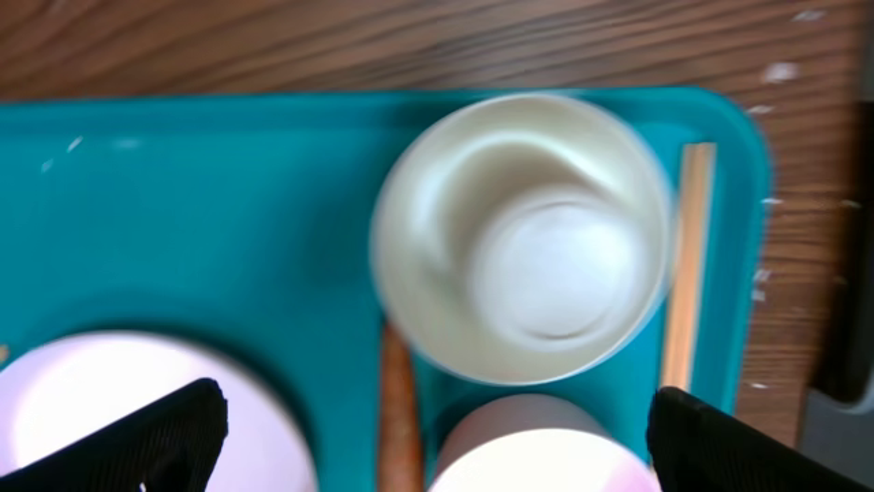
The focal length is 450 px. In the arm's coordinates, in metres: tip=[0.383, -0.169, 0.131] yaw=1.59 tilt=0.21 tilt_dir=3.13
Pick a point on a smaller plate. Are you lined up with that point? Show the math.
Smaller plate: pixel (92, 376)
Where the gripper would land: (435, 278)
Gap right in the image ≈ -0.182 m
Gap up in the image ≈ -0.071 m
Image right, in the arm's axes = (cos(yaw), sin(yaw)) = (cos(1.59), sin(1.59)) = (-0.019, 1.000)
Image up, in the arm's axes = (-sin(yaw), cos(yaw)) = (-1.000, -0.019)
Move = gap right × image right + gap up × image up = -0.182 × (-0.019, 1.000) + (-0.071) × (-1.000, -0.019) = (0.074, -0.181) m
New position = tip + move = (0.383, -0.169) + (0.074, -0.181) = (0.457, -0.350) m
Length of the move = √(0.074² + (-0.181)²) = 0.196 m
Lined up (within 0.02 m)? 0.196 ≥ 0.02, so no
